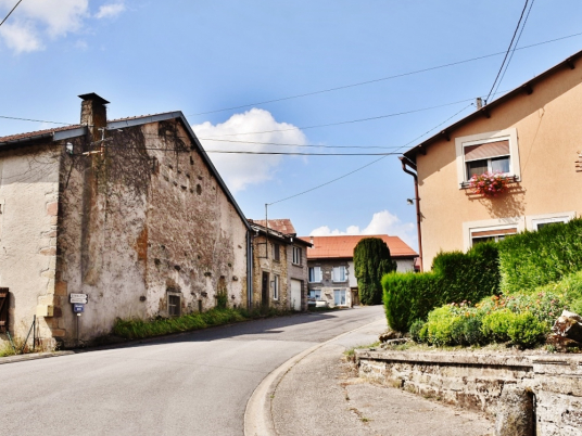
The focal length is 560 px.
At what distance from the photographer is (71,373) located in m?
10.4

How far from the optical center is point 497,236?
14481 millimetres

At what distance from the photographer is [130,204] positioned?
64.3 feet

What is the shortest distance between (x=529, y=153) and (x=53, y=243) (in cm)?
1315

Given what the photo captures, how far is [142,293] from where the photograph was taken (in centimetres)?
1967

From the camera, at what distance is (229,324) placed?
2331cm

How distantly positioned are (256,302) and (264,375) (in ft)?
62.3

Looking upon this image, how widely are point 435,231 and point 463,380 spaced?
832cm

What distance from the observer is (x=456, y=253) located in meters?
11.2

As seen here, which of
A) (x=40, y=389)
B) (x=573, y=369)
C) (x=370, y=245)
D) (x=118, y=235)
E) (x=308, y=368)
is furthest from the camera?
(x=370, y=245)

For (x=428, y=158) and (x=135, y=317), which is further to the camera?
(x=135, y=317)

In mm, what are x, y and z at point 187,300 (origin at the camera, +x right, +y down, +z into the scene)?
(-4294, 3433, 22804)

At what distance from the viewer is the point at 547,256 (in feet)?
32.5

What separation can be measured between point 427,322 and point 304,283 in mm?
27670

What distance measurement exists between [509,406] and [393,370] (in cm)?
351

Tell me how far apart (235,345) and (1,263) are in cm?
772

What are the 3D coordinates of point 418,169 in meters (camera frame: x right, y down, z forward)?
(3.60, -1.37, 16.10)

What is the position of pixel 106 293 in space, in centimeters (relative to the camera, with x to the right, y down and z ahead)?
(-602, 247, 1787)

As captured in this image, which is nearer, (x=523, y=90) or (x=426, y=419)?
(x=426, y=419)

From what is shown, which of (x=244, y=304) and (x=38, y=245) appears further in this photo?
(x=244, y=304)

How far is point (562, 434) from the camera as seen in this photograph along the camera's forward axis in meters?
5.42

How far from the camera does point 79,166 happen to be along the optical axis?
1724 cm

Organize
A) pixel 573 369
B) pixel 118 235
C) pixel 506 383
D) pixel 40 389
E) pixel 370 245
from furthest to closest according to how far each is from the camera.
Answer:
pixel 370 245 → pixel 118 235 → pixel 40 389 → pixel 506 383 → pixel 573 369
